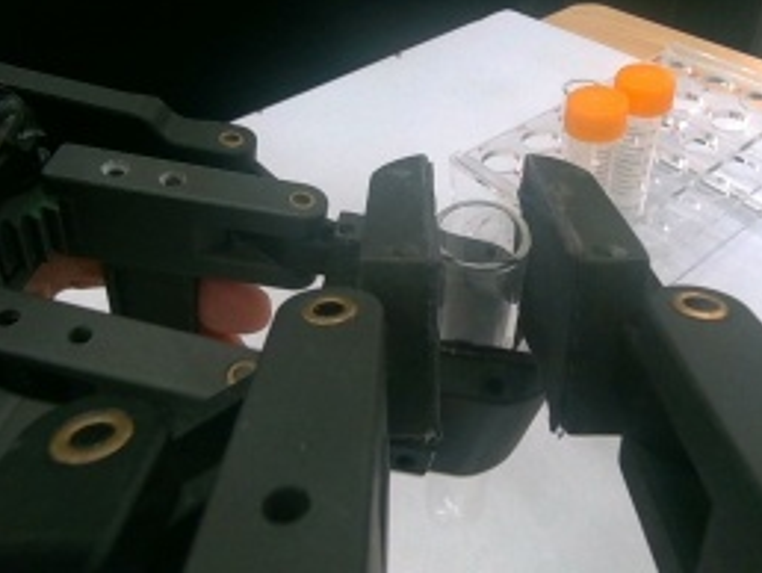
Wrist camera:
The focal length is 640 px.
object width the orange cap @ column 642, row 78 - 1.8 cm
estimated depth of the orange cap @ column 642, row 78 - 22.5 cm
